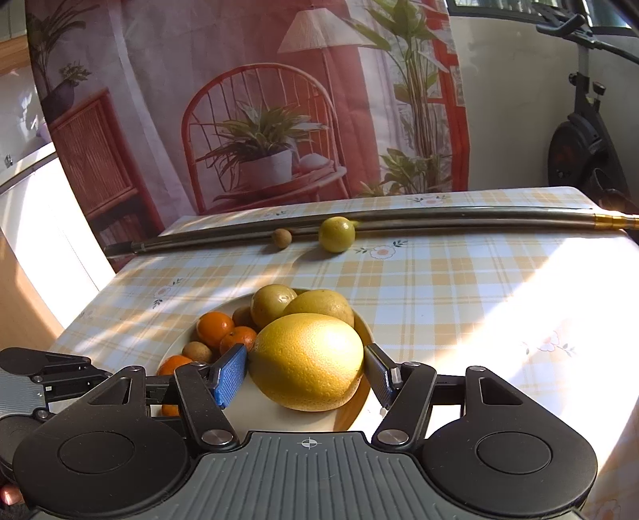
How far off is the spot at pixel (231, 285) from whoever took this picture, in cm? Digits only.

38.4

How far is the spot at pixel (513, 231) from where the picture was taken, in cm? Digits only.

32.3

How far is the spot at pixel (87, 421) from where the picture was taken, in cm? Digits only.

5.0

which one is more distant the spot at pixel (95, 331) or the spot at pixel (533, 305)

spot at pixel (95, 331)

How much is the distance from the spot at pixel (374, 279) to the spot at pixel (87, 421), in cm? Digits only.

30.3

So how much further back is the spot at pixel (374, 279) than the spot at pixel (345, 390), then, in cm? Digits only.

19.9

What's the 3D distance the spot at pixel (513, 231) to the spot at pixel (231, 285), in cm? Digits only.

38.5

